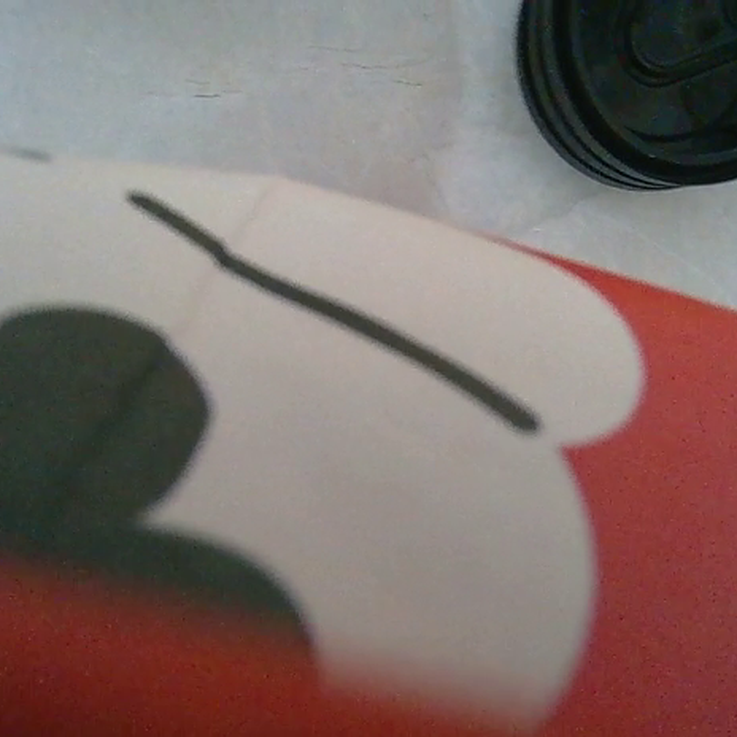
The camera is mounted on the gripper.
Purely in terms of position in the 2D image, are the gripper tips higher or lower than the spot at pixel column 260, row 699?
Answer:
higher
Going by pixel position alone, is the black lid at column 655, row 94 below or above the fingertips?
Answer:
above
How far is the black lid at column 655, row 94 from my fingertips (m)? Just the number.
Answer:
0.176
